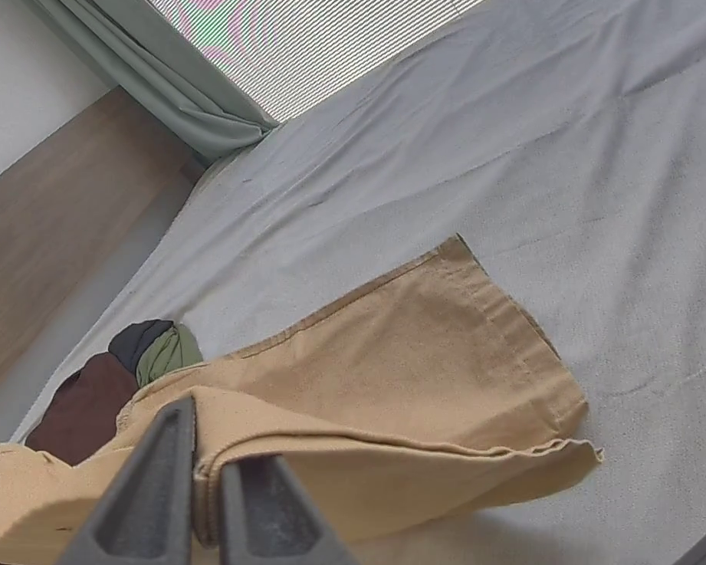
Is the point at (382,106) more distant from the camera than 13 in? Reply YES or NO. YES
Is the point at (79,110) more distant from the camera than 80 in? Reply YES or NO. NO
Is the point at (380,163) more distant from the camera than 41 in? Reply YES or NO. NO
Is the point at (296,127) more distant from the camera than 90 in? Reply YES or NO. NO
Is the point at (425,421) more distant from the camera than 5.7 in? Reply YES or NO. YES
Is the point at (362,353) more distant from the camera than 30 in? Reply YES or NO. NO
